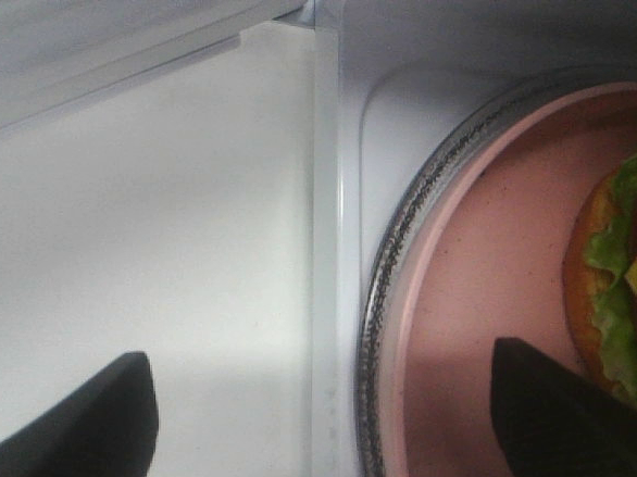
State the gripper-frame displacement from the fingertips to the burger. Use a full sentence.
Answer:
The three-part move needed to put the fingertips on the burger is 8.9 cm to the right, 0.9 cm up and 4.7 cm forward.
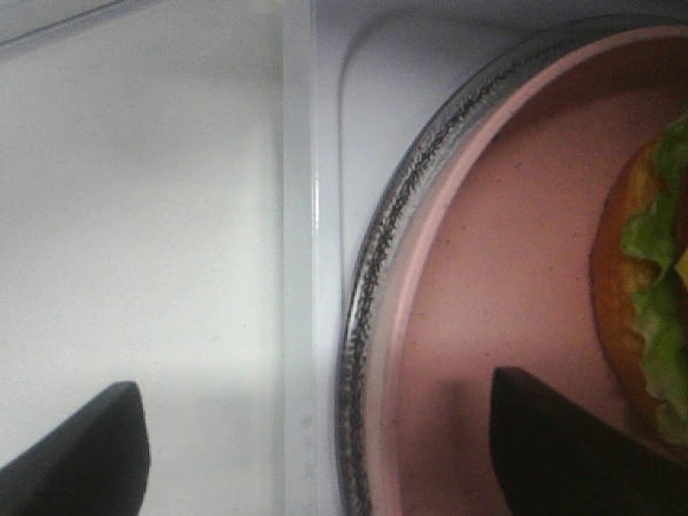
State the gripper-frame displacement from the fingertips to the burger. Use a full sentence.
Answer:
The three-part move needed to put the fingertips on the burger is 7.8 cm to the right, 2.4 cm up and 2.9 cm forward.
